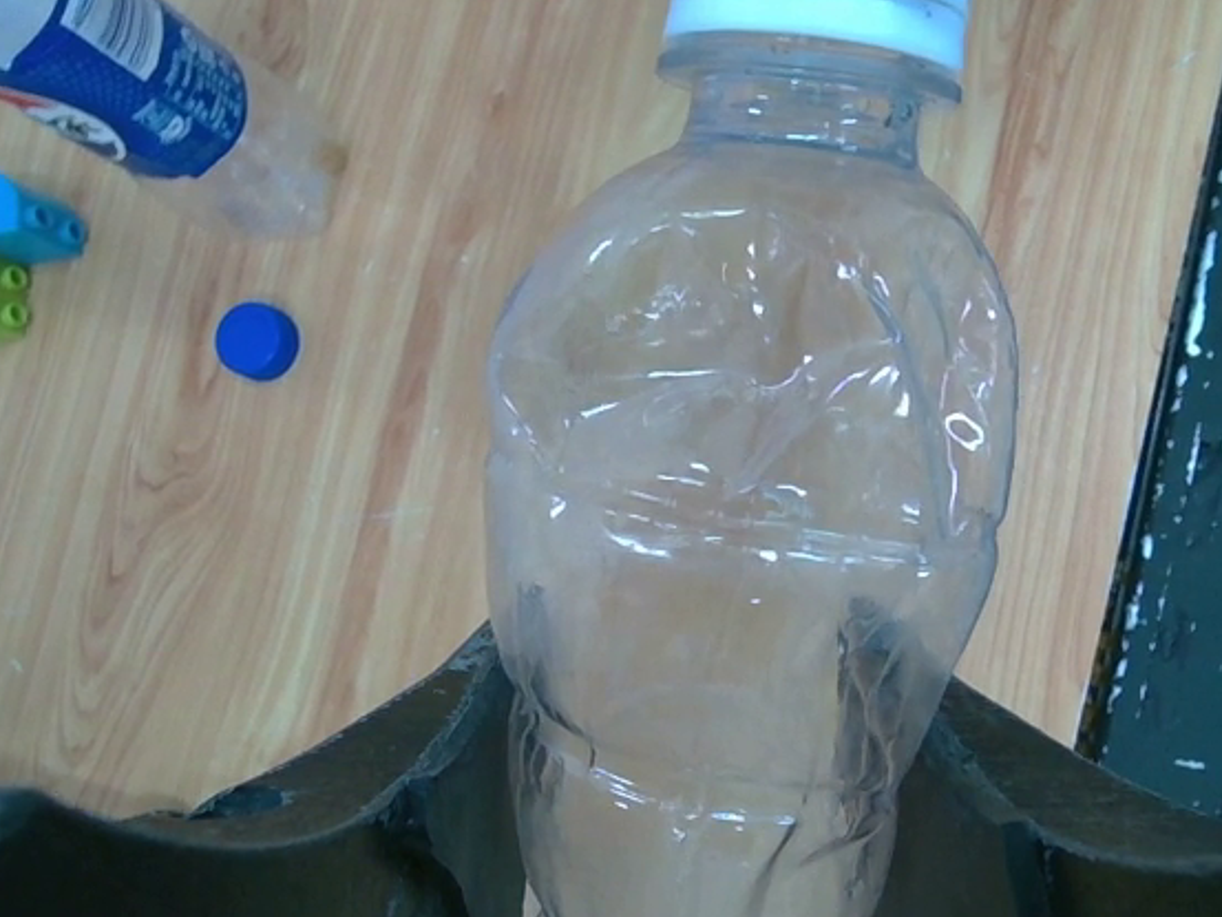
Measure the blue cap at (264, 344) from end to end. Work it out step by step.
Physical span ≈ 3.2 cm
Opposite edges: (220, 322), (295, 360)
Span in pixels = √((295 - 220)² + (360 - 322)²) = 84 px
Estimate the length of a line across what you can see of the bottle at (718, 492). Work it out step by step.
Physical span ≈ 5.2 cm
Opposite edges: (487, 492), (1006, 492)
Span in pixels = 1006 - 487 = 519 px
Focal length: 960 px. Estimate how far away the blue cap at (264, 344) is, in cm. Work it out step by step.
Distance = focal length × physical span / span in pixels = 960 × 3.2 / 84 = 36.6 cm
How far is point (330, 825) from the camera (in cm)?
6.2
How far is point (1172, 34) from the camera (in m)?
0.33
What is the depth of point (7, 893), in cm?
3.3
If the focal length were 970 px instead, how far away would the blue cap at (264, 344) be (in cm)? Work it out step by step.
Distance = focal length × physical span / span in pixels = 970 × 3.2 / 84 = 37.0 cm
